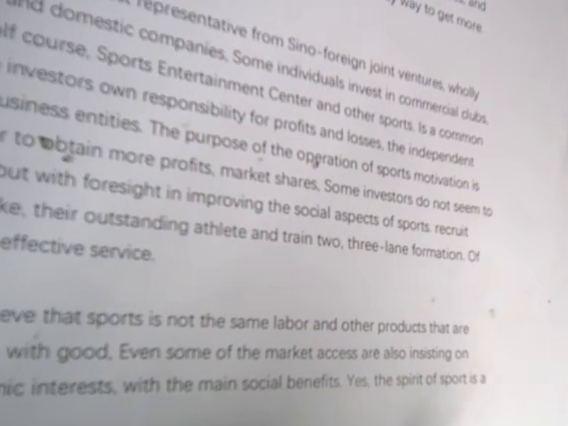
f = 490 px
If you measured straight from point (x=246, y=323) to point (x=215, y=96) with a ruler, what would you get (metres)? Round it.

0.05

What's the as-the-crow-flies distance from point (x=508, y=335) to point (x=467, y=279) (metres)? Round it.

0.02

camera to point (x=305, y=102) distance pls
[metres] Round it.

0.13

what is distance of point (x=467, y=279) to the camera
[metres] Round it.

0.13

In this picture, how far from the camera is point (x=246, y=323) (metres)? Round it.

0.11

